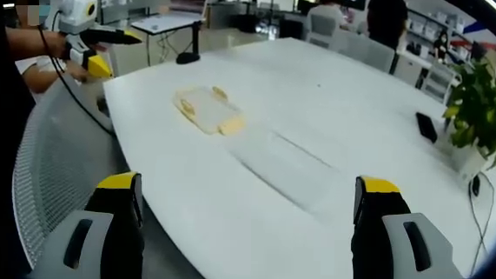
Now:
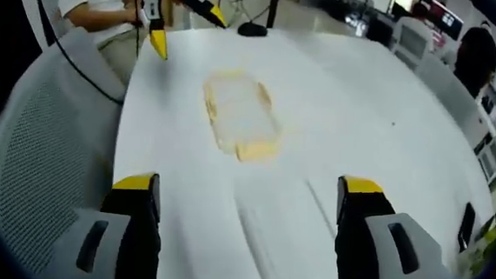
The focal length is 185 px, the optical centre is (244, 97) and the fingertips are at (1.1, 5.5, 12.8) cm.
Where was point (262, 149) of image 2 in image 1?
[236, 124]
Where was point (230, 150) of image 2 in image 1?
[214, 131]
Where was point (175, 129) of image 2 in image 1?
[167, 133]
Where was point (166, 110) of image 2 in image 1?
[154, 124]
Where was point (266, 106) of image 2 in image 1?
[223, 100]
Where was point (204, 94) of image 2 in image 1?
[176, 106]
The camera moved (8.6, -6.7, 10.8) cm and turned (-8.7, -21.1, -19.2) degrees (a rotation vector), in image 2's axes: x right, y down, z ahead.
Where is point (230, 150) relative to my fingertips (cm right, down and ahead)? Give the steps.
In image 1: (214, 131)
Lens distortion: small
Corrected for the turn = (214, 131) rotated by (8.7, 21.1, 19.2) degrees = (277, 103)
Disparity in x = 277 - 230 = 47 px
Pixels from centre = 277 - 244 = 33 px
Depth = (focal length · move right - pixels from centre · move ahead) / disparity = (185 · 8.6 - 33 · 10.8) / 47 = (1591 - 356.4) / 47 = 1234.6 / 47 = 26.3 cm
Right of the camera ≈ -2.0 cm
Down from the camera ≈ 7.9 cm
From the fingertips = (right, down, depth) - fingertips = (-2.0, 7.9, 26.3) - (1.1, 5.5, 12.8) = (-3.1, 2.4, 13.5) cm
Would the fingertips close on that exact spot? no
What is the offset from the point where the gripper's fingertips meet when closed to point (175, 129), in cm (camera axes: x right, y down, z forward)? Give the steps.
In image 1: (167, 133)
Lens distortion: small
Corrected for the turn = (167, 133) rotated by (8.7, 21.1, 19.2) degrees = (236, 89)
Disparity in x = 236 - 175 = 61 px
Pixels from centre = 236 - 244 = -8 px
Depth = (focal length · move right - pixels from centre · move ahead) / disparity = (185 · 8.6 - (-8) · 10.8) / 61 = (1591 - (-86.4)) / 61 = 1677.4 / 61 = 27.5 cm
Right of the camera ≈ -10.9 cm
Down from the camera ≈ 5.1 cm
From the fingertips = (right, down, depth) - fingertips = (-10.9, 5.1, 27.5) - (1.1, 5.5, 12.8) = (-12.0, -0.4, 14.7) cm
Would the fingertips close on that exact spot? no
